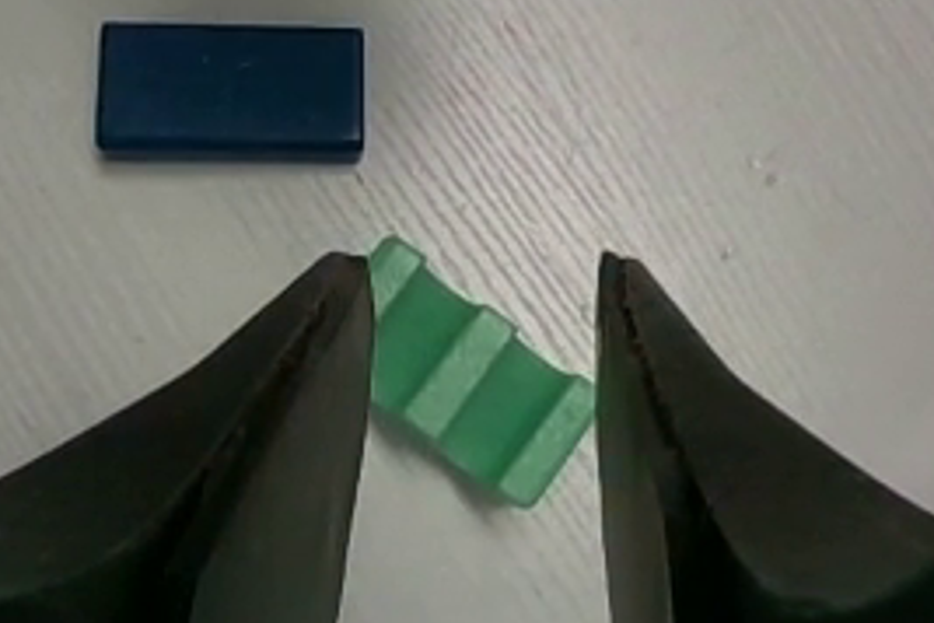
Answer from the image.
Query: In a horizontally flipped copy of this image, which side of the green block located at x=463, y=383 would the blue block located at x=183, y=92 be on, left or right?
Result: right
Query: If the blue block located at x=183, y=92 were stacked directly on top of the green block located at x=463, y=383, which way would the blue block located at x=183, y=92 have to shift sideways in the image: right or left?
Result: right
